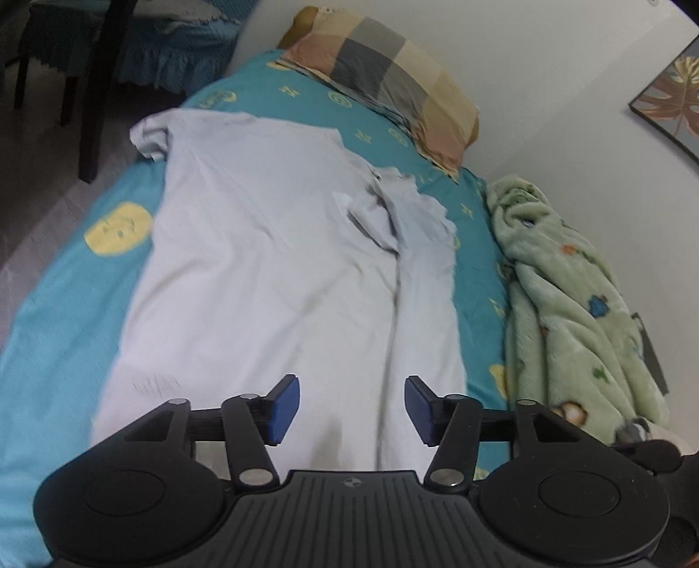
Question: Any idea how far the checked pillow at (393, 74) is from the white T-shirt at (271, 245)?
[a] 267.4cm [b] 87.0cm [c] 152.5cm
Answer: b

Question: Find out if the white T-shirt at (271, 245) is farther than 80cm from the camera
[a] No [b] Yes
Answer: a

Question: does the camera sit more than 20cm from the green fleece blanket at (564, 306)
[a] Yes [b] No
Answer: a

